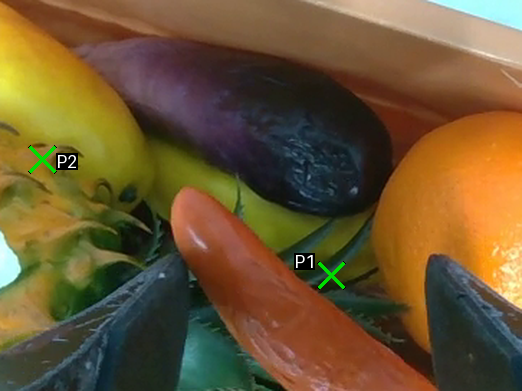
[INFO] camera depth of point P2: 16.8 centimeters
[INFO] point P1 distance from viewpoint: 19.1 centimeters
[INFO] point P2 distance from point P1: 8.8 centimeters
